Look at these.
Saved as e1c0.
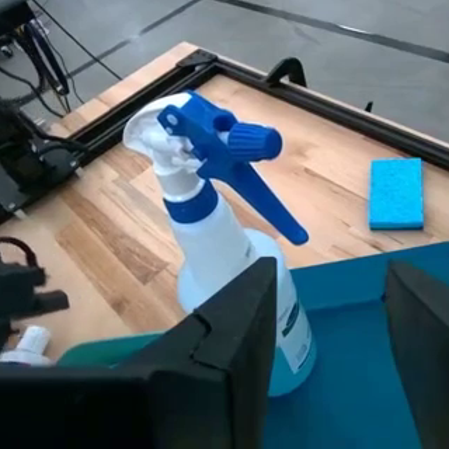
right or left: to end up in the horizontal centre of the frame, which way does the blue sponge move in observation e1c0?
left
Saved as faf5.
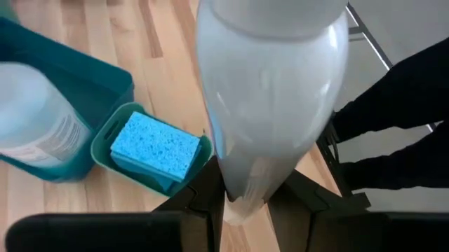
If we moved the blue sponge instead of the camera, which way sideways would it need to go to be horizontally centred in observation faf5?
right
